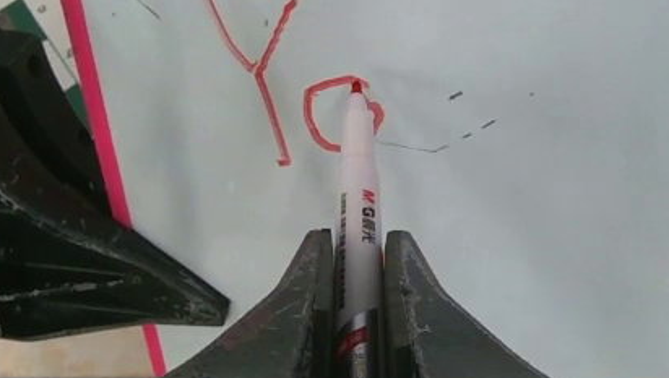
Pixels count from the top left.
Prompt: The red marker at pixel <354, 167> is less than 7 cm from camera, true?
A. Yes
B. No
Response: B.

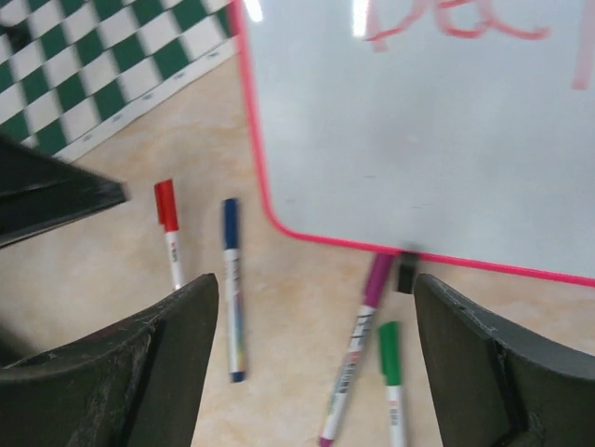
Prompt: The purple marker at pixel <362, 335> is less than 10 cm from camera, true?
A. Yes
B. No
Response: B.

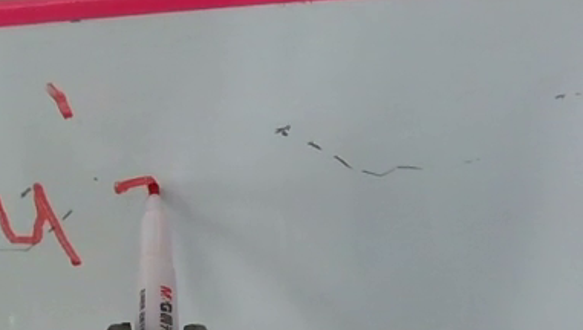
Prompt: The red marker at pixel <153, 266> is less than 7.2 cm from camera, true?
A. No
B. Yes
Response: A.

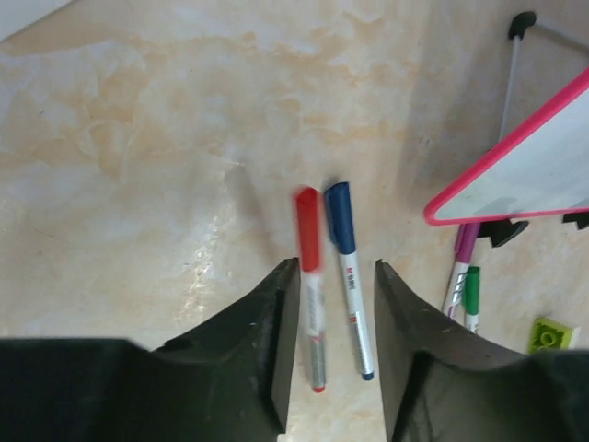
Prompt: The surface at <287, 309> is less than 5 cm from camera, true?
A. No
B. Yes
Response: A.

